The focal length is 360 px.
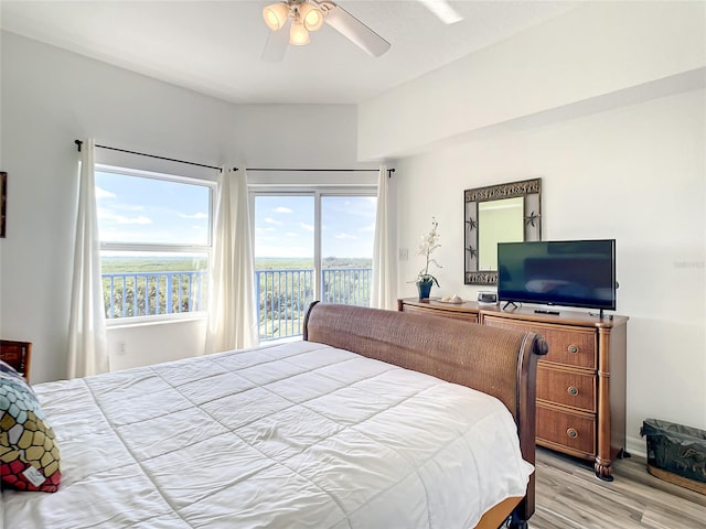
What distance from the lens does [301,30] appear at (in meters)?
1.90

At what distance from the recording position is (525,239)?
2838 millimetres

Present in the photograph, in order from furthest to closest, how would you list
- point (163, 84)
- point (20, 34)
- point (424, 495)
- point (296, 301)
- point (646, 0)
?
1. point (296, 301)
2. point (163, 84)
3. point (20, 34)
4. point (646, 0)
5. point (424, 495)

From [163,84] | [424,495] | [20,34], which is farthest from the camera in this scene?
[163,84]

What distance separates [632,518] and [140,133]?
4.34 metres

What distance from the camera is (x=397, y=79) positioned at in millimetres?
3314

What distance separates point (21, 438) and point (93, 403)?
564 mm

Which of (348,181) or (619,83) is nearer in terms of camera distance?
(619,83)

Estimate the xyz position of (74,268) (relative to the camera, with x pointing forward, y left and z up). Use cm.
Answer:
(282, 221, -3)

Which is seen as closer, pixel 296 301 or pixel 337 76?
pixel 337 76

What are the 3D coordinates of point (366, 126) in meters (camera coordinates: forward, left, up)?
(3.76, -0.15, 1.47)

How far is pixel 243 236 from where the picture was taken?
12.0 feet

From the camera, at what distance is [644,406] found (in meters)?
2.30

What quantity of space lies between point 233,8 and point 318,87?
4.02 feet

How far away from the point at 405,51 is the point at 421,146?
0.79 metres

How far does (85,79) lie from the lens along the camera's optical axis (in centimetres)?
295

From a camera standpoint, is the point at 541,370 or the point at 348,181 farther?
the point at 348,181

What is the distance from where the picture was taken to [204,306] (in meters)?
3.71

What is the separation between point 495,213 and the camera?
303 cm

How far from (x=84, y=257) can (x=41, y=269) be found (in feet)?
1.01

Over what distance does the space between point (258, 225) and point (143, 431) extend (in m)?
2.97

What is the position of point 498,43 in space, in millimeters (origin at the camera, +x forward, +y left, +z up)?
(2678, -1093, 1667)

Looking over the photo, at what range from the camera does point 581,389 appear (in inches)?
82.2
